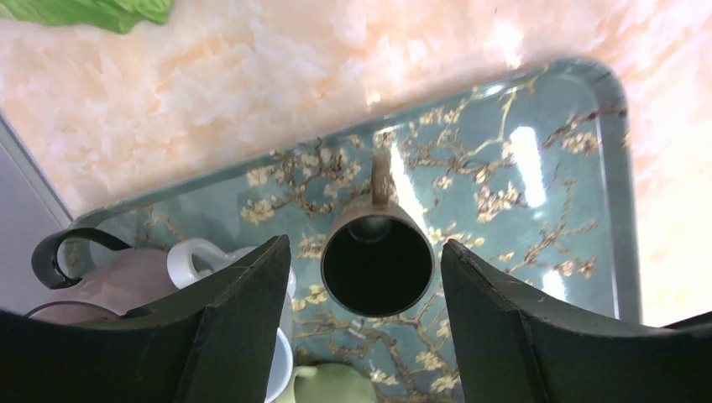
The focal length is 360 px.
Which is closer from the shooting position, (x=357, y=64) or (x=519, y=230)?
(x=357, y=64)

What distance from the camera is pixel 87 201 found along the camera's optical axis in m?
0.29

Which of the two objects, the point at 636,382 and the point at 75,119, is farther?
the point at 75,119

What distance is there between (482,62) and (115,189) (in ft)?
0.98

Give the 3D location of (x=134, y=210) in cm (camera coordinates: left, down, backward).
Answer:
(18.0, 0.7, -28.6)

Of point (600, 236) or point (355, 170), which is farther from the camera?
point (600, 236)

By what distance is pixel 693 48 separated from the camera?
10.61 inches

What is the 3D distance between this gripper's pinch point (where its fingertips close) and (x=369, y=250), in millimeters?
137

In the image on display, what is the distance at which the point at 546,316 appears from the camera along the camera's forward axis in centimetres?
7.3

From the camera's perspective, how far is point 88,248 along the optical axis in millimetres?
293

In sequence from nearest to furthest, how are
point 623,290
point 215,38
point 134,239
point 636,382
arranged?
point 636,382 < point 215,38 < point 134,239 < point 623,290

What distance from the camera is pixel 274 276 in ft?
0.41

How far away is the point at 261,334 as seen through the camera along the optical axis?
0.366ft

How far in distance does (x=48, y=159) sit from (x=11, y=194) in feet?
0.14

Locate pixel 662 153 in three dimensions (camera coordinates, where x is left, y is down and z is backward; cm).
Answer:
(-24.6, -4.0, -29.3)

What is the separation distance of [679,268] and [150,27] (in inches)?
18.91

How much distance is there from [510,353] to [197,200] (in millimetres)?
265

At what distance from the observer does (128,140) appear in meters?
0.27

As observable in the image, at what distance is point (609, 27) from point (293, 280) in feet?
1.02

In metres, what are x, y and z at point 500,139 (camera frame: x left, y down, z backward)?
(-0.107, -0.048, -0.280)

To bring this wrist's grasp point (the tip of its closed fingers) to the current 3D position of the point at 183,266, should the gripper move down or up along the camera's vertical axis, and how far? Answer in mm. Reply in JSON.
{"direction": "down", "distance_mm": 19}

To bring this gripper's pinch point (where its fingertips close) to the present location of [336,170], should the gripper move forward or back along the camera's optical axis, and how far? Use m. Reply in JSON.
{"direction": "forward", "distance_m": 0.132}

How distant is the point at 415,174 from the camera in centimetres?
28.5

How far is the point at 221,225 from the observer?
291mm

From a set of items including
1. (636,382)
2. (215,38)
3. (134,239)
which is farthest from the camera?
(134,239)

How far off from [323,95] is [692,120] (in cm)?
29.3

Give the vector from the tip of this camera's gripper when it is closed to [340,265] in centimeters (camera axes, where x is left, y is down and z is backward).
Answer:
(1.4, 2.3, -9.0)
